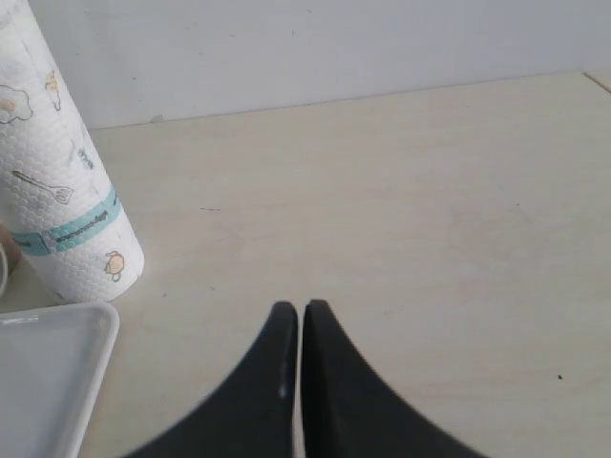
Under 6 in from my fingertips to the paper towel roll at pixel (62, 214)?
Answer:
No.
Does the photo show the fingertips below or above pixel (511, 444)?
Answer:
The fingertips appear above pixel (511, 444) in the photo.
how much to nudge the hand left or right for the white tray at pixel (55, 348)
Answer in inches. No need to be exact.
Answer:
My estimate is 7 in to the left.
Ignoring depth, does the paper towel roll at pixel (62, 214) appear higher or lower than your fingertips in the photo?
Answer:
The paper towel roll at pixel (62, 214) is higher in the photo.
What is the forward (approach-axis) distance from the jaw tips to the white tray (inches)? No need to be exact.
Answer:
8 in in the pointing direction.
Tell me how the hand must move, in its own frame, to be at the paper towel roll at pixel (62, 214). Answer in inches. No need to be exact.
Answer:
It's 7 in to the left, 2 in down and 9 in forward.
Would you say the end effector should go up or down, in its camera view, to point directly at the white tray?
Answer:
Move the hand down.
